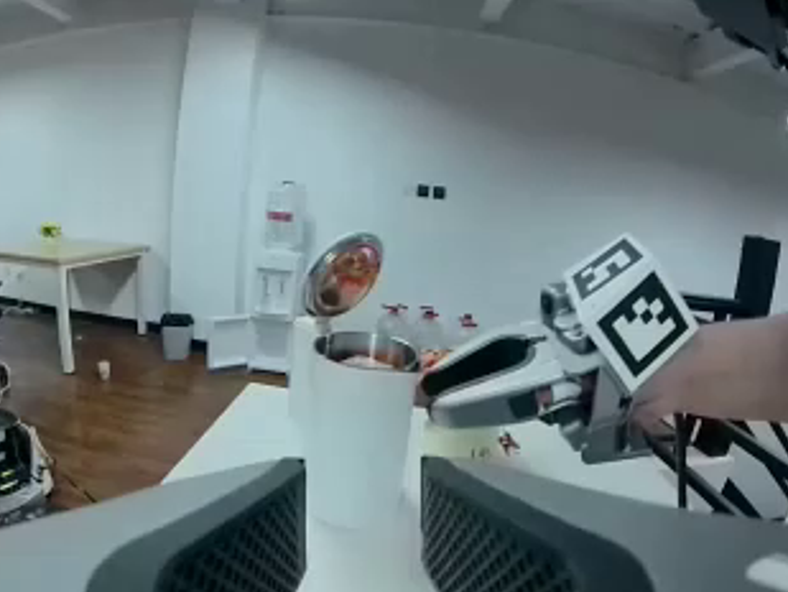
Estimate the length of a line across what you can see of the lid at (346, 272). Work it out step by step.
True size ≈ 12.9 cm
Opposite edges: (307, 312), (379, 240)
Size in pixels = √((379 - 307)² + (312 - 240)²) = 102 px
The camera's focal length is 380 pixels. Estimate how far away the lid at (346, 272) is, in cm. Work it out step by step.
Depth = focal length · true size / size in pixels = 380 · 12.9 / 102 = 48.1 cm
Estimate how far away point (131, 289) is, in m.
3.017
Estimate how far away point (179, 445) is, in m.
1.665
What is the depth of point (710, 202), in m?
2.660
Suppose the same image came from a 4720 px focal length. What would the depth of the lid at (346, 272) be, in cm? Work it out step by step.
Depth = focal length · true size / size in pixels = 4720 · 12.9 / 102 = 596.9 cm
